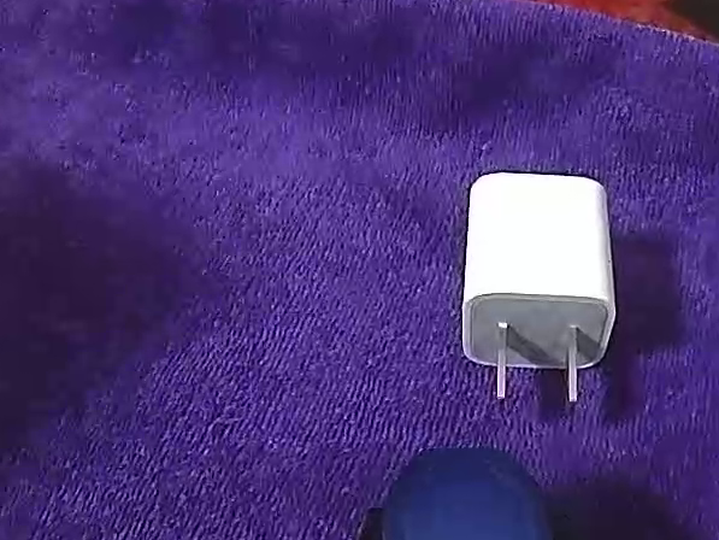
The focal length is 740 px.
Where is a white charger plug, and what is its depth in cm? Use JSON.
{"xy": [537, 271], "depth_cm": 12.7}
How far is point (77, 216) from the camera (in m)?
0.169
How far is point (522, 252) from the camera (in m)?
0.129
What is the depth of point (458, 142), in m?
0.172
